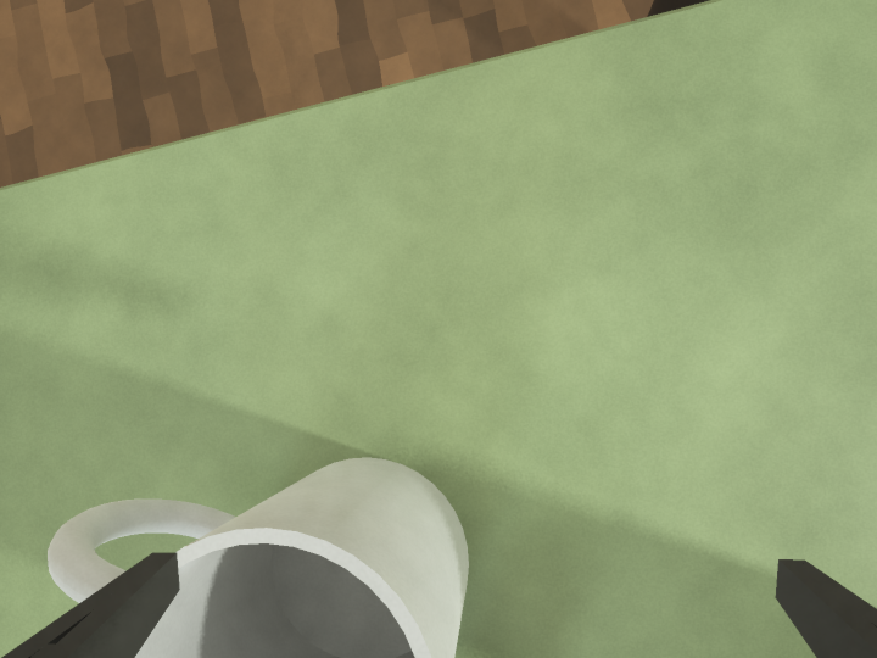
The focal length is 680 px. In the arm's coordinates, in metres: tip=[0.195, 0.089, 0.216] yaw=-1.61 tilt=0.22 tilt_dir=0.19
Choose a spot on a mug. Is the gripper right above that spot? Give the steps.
Mug: pixel (292, 585)
Where the gripper would land: (489, 461)
Gap right in the image ~ -0.065 m
Gap up in the image ~ -0.042 m
Image right, in the arm's axes = (cos(yaw), sin(yaw)) = (cos(-1.61), sin(-1.61)) = (-0.039, -0.999)
Image up, in the arm's axes = (-sin(yaw), cos(yaw)) = (0.999, -0.039)
Move = gap right * image right + gap up * image up = -0.065 * (-0.039, -0.999) + (-0.042) * (0.999, -0.039) = (-0.039, 0.067) m
Goal = tip + move = (0.195, 0.089) + (-0.039, 0.067) = (0.156, 0.156) m
Length of the move = sqrt((-0.039)**2 + 0.067**2) = 0.078 m
Lined up (within 0.02 m)? 0.078 >= 0.02, so no
